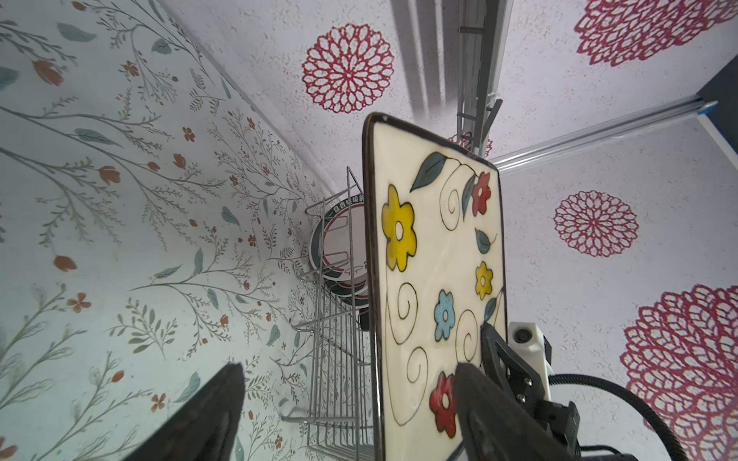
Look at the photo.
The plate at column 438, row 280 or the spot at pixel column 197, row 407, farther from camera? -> the plate at column 438, row 280
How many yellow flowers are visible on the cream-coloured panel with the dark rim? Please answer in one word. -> Two
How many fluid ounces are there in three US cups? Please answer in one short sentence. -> There are 24 US fluid ounces in three US cups.
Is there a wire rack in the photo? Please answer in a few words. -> Yes, there is.
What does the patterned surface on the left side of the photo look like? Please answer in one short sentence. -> It is a pale surface decorated with leafy sprigs and small reddish-brown flowers.
